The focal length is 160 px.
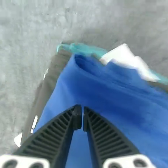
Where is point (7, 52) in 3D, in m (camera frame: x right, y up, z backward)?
(-0.089, 0.036, -0.190)

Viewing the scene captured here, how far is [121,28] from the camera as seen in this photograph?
19.5 centimetres

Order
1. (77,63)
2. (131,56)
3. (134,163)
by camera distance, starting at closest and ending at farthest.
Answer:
(134,163)
(77,63)
(131,56)

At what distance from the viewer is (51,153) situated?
0.08m

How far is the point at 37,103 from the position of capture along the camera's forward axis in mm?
152

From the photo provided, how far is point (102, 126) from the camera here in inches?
4.09

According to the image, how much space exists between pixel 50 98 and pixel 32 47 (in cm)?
8.3

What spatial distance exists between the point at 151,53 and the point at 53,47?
0.12 meters

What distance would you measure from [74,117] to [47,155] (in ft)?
0.13

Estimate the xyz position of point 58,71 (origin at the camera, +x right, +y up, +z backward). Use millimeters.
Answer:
(-23, 11, -142)

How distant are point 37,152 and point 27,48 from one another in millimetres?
139

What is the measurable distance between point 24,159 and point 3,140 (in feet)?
0.49

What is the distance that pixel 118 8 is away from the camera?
19.2 centimetres

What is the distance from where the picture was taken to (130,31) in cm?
19.7

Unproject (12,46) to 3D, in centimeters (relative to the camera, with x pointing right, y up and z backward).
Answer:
(-8.3, 4.4, -18.9)

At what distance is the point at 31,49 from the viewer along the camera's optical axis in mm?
191

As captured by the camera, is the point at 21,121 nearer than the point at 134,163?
No

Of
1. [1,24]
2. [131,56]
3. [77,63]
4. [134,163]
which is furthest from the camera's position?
[1,24]

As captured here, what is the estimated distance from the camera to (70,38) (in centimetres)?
19.3

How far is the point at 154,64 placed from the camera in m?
0.20

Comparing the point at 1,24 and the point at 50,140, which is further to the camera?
the point at 1,24

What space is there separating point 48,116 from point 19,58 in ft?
0.29

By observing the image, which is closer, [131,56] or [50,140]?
[50,140]
